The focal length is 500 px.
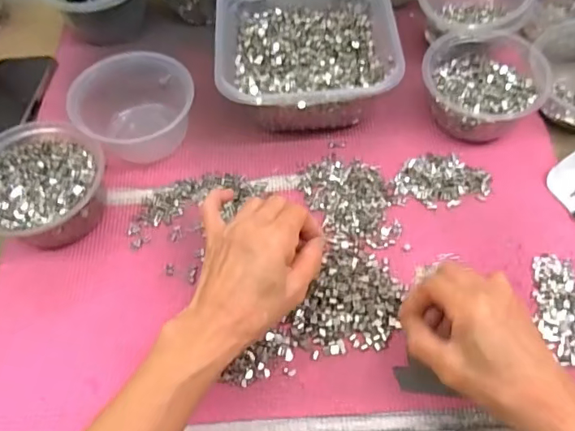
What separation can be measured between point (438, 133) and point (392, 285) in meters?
0.178

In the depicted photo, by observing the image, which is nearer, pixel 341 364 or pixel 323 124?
pixel 341 364

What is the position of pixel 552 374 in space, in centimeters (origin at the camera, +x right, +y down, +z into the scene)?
(15.9, 9.5, 28.9)

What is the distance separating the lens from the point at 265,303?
0.341 m

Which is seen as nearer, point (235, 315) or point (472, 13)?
point (235, 315)

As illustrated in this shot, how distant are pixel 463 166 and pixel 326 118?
13.9 centimetres

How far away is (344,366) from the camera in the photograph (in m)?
0.391

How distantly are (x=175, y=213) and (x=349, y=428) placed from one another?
0.244 meters

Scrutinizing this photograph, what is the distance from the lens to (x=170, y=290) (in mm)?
437

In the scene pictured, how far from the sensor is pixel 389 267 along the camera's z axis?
1.407 feet

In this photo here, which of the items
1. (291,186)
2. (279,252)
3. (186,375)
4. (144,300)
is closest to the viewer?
(186,375)

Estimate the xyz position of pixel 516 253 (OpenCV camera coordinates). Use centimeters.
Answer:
(20.1, 3.4, 42.9)

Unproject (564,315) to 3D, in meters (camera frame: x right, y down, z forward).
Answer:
(0.225, 0.081, 0.392)

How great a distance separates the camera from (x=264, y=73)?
1.688 ft

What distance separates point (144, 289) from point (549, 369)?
31.9cm

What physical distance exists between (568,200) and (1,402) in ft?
1.665

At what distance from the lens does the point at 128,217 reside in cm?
47.5

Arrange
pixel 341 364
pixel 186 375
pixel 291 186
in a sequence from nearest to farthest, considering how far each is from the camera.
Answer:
pixel 186 375 → pixel 341 364 → pixel 291 186

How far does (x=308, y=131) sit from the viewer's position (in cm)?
51.6

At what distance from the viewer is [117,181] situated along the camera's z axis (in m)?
0.495

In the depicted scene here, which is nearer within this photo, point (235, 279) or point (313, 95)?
point (235, 279)

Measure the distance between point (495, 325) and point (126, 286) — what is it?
0.994ft

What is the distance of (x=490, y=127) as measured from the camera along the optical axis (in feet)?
1.504
